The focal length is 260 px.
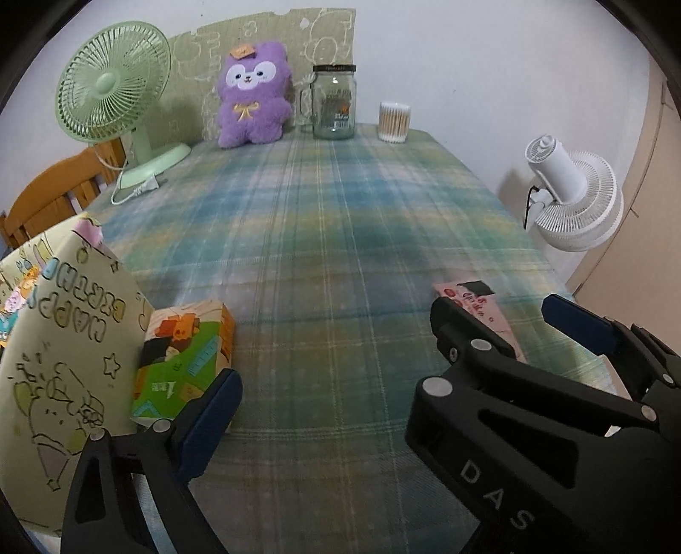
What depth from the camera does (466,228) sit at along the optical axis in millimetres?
228

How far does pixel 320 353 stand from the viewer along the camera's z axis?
14.5 cm

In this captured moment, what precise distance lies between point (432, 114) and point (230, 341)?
585 mm

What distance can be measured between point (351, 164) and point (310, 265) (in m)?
0.197

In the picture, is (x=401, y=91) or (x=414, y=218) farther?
(x=401, y=91)

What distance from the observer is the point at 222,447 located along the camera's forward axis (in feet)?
0.354

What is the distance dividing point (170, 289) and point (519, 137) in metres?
0.776

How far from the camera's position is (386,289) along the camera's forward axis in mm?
176

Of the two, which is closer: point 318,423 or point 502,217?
point 318,423

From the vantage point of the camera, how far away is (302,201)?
24.8cm

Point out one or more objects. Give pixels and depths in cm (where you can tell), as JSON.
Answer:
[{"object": "counter", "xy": [319, 222], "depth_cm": 22.3}, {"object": "yellow bin", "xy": [64, 341]}, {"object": "colourful tissue pack", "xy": [183, 354], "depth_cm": 11.2}]

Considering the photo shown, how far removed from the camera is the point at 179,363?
10.9 centimetres

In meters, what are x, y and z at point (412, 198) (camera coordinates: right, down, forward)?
(0.073, -0.105, 0.256)

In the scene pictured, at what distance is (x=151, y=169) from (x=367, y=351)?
481 millimetres

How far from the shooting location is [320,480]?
3.99 inches

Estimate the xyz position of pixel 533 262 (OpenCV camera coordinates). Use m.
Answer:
(0.184, -0.034, 0.202)

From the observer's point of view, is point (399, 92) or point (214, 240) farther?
point (399, 92)

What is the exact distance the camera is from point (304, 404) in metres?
0.126
